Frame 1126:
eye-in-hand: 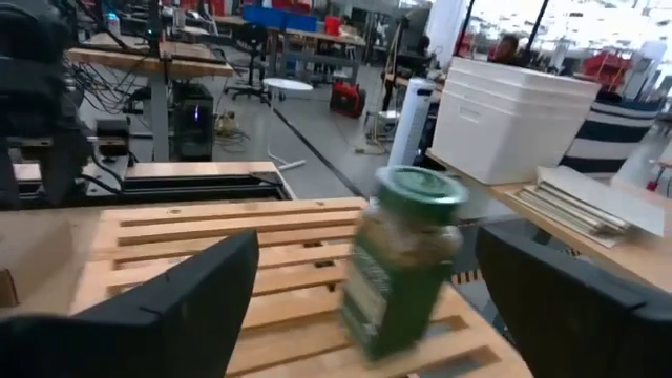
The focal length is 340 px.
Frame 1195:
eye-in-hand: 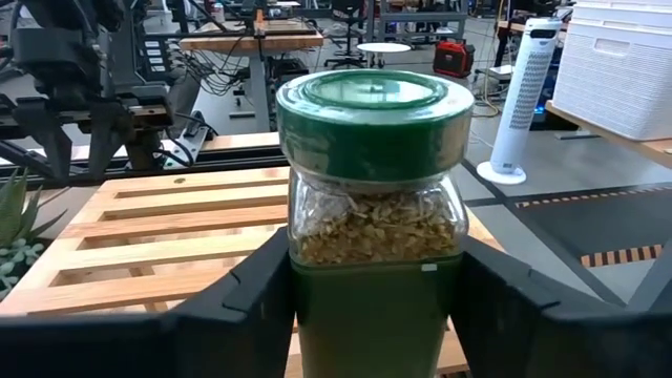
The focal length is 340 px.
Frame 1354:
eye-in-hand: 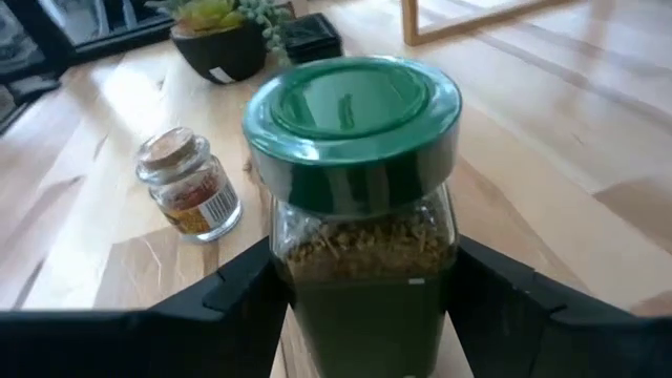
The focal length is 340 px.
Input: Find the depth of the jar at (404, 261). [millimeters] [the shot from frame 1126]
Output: 169
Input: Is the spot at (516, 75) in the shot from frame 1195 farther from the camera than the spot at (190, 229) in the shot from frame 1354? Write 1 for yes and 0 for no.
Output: 1
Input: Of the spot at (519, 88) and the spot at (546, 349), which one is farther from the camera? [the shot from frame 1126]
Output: spot at (519, 88)
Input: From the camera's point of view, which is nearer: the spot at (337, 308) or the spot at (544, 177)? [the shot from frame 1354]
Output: spot at (337, 308)
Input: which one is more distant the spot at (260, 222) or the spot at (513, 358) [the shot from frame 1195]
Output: spot at (260, 222)
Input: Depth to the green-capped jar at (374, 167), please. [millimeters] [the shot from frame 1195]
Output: 65
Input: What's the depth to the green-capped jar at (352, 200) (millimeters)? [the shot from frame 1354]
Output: 60
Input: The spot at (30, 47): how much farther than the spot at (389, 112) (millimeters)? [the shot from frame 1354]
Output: 469
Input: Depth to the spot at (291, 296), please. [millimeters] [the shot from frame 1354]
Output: 80
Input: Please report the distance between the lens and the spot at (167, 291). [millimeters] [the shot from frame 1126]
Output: 66
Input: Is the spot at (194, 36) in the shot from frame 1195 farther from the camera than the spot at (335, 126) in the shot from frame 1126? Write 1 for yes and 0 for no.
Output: 0
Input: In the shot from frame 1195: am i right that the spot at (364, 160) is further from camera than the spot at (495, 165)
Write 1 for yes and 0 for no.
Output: 0
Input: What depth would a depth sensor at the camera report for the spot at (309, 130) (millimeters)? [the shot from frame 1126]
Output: 3506
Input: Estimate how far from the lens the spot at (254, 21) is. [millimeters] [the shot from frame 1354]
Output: 337
